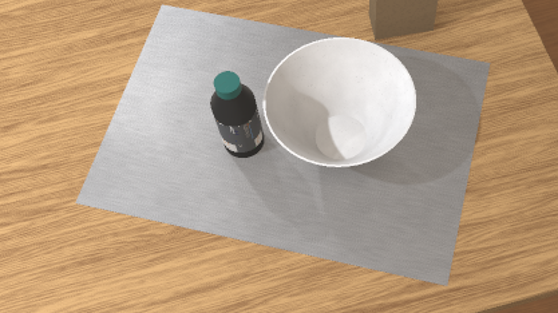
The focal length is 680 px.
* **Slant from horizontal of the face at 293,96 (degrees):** 58
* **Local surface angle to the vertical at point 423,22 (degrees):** 0
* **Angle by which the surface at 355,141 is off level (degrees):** 0
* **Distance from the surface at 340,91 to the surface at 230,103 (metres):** 0.161
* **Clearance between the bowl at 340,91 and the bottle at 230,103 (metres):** 0.010
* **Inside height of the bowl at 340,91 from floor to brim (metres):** 0.086
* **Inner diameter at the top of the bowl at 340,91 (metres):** 0.175
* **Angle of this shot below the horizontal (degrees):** 60
